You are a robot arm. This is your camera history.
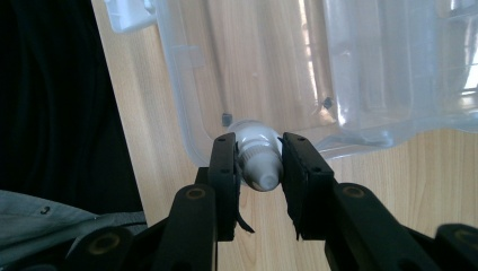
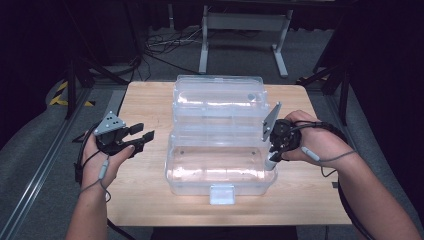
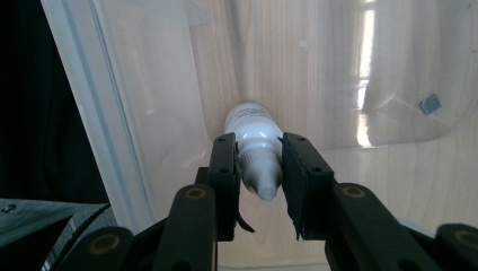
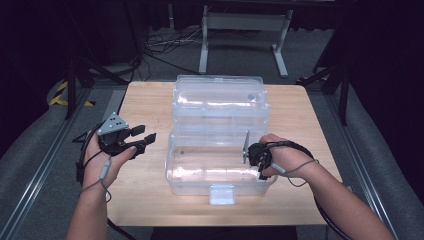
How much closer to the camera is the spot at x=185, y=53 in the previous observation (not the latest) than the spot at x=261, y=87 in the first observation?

123 mm

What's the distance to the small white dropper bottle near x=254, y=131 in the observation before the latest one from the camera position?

around 104 mm

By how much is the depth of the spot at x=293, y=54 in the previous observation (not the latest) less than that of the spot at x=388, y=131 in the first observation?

146 mm

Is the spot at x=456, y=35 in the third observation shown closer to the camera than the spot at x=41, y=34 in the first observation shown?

yes

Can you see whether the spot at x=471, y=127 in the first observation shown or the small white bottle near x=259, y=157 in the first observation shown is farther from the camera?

the spot at x=471, y=127 in the first observation shown

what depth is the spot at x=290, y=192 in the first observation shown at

around 87 mm

